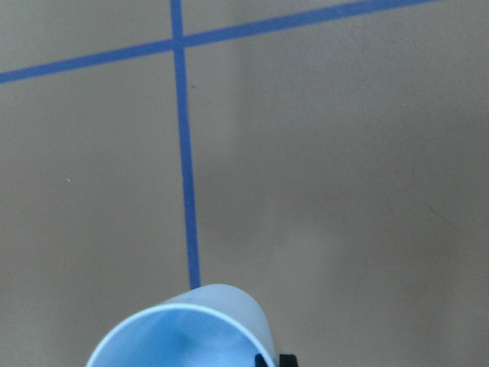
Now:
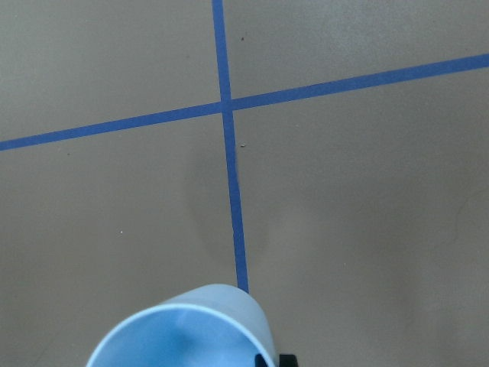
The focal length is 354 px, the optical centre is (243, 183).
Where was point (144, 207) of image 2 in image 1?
[91, 153]
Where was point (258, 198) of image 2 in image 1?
[209, 142]
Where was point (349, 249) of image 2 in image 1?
[301, 197]
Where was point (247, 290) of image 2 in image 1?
[194, 241]
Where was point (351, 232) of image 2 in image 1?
[304, 179]
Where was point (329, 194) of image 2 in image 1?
[282, 138]
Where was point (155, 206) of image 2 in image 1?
[102, 151]
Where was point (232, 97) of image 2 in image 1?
[184, 33]
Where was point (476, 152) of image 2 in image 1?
[438, 91]
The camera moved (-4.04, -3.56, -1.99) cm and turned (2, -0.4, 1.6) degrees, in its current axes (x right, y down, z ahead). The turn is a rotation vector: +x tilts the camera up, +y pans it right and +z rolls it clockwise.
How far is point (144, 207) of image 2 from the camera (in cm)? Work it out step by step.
In image 1: (91, 153)
Lens distortion: small
With the camera's turn undone = (91, 153) rotated by (-2, 0.4, -1.6) degrees = (94, 170)
Shift in x = 94 - 144 = -50 px
Pixels from centre = 94 - 243 = -149 px
Depth = (focal length * move right - pixels from centre * move ahead) / shift = (354 * (-4.04) - (-149) * (-1.99)) / (-50) = (-1430.16 - 296.51) / (-50) = -1726.67 / (-50) = 34.5 cm
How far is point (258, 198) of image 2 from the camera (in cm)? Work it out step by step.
In image 1: (209, 142)
Lens distortion: small
With the camera's turn undone = (209, 142) rotated by (-2, 0.4, -1.6) degrees = (211, 155)
Shift in x = 211 - 258 = -47 px
Pixels from centre = 211 - 243 = -32 px
Depth = (focal length * move right - pixels from centre * move ahead) / shift = (354 * (-4.04) - (-32) * (-1.99)) / (-47) = (-1430.16 - 63.68) / (-47) = -1493.84 / (-47) = 31.8 cm
